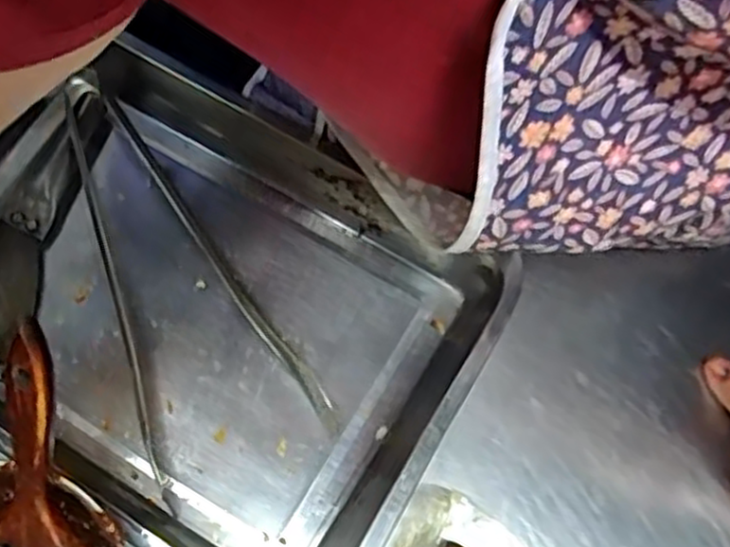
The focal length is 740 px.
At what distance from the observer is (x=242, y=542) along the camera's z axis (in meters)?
0.457

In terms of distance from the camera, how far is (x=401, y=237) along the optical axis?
54.7 cm

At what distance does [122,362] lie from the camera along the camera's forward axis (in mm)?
490

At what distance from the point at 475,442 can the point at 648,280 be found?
0.573ft

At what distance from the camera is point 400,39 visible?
0.268m

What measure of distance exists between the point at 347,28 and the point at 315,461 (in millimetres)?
308

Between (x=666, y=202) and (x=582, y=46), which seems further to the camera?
(x=666, y=202)

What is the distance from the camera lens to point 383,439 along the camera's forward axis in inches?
19.73

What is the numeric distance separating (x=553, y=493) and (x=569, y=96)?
30.2 centimetres

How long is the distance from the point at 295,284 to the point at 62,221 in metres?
0.178

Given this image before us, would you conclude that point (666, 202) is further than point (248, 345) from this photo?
No

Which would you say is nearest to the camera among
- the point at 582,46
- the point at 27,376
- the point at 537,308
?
the point at 582,46

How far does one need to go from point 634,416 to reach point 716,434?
0.056m

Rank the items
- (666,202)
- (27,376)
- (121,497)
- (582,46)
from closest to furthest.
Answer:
(582,46), (27,376), (666,202), (121,497)

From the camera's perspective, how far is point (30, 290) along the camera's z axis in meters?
0.588

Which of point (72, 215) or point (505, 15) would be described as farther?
point (72, 215)

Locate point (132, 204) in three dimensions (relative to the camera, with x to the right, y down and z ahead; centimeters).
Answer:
(-17.5, -5.2, 53.5)

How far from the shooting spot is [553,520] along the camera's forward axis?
508 millimetres

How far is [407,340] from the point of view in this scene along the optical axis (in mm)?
530

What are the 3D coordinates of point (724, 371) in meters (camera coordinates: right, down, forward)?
(0.233, 0.069, 0.559)

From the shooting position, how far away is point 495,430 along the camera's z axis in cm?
52.8

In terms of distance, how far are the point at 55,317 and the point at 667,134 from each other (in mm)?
380

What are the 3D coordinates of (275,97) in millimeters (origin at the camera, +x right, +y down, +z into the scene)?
(-66, -123, 530)
